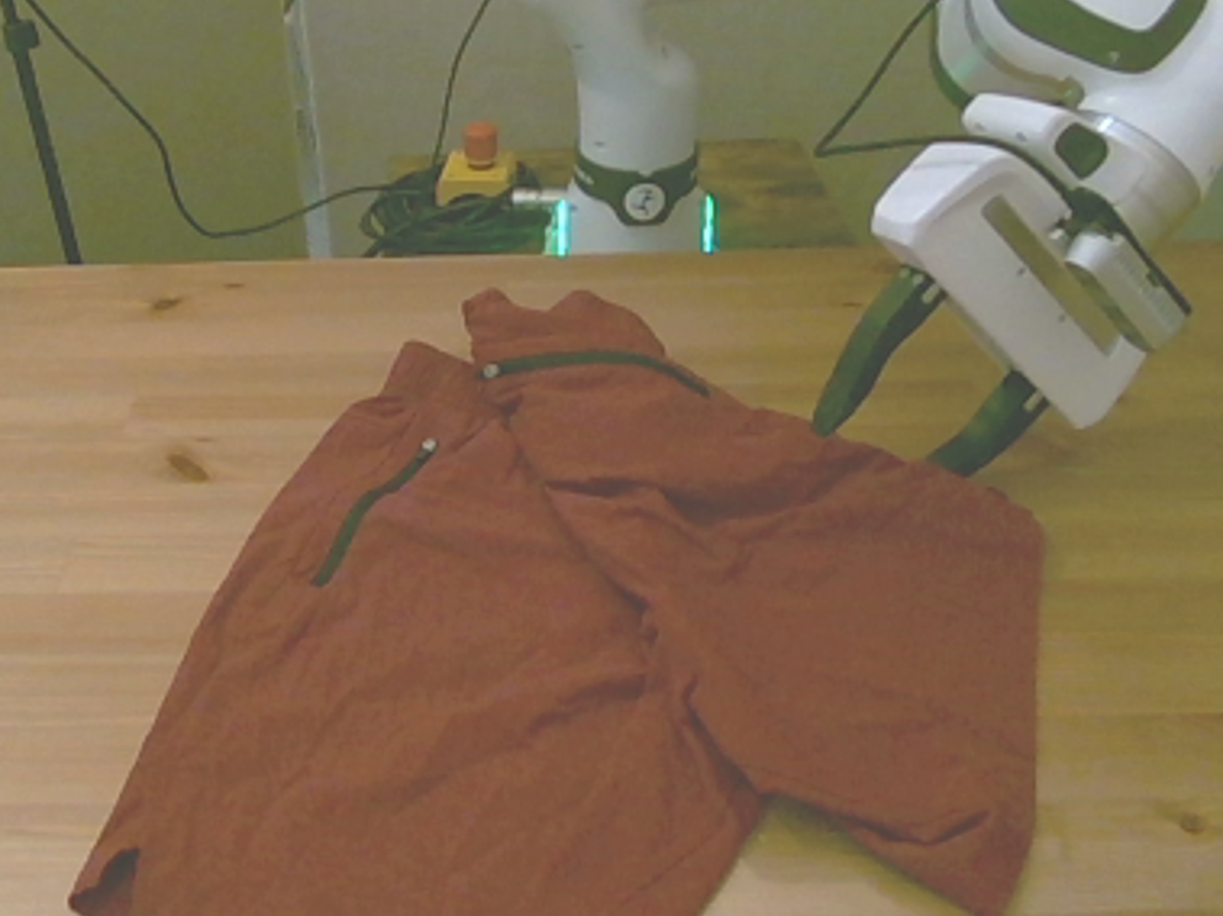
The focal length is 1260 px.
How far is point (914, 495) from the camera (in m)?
0.722
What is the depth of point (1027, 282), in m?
0.674
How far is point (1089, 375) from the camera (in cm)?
70.8
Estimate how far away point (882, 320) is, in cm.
67.7
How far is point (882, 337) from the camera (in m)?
0.672
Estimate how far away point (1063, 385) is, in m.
0.705
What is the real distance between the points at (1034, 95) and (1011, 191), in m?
0.115
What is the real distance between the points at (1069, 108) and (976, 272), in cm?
11.9
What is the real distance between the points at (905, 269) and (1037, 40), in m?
0.138
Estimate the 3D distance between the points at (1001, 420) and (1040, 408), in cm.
2.6
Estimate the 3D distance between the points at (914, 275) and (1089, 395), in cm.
14.0
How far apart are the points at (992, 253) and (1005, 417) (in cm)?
10.5
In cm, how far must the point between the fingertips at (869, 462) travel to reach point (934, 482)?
4.4
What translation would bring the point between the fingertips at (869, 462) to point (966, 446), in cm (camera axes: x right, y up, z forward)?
5.8, 0.8, 0.8
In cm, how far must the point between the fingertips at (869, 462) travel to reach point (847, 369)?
6.0
